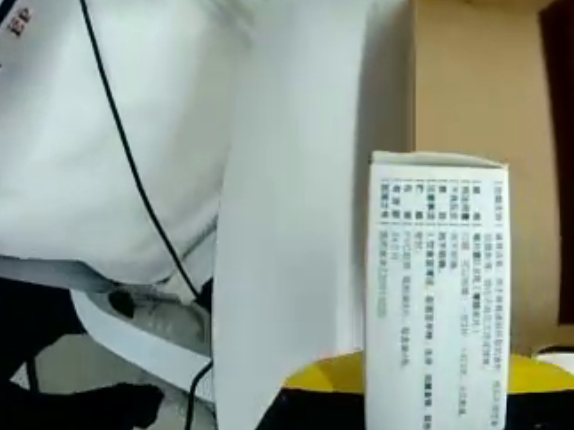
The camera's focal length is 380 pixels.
Q1. What's the depth to pixel x=461, y=98 (metres)? A rough figure will do.
A1. 0.26

Q2. What's the length of the vector from the white table at x=302, y=215 to the white labelled packet at x=434, y=342 (metres)? A rough figure will do.
A2. 0.21

Q3. Depth reading at the white labelled packet at x=434, y=342 (metres)? A rough figure will do.
A3. 0.06

Q4. For the log: distance between pixel x=194, y=43 and pixel x=247, y=107 (metres)? A rough figure will do.
A4. 0.08

Q5. which one closer to camera, pixel x=187, y=175 or the white table at x=302, y=215?
A5. white table at x=302, y=215

Q6. how far away is pixel x=194, y=43 from the camera in this shot
[metres] A rough figure will do.
A6. 0.30

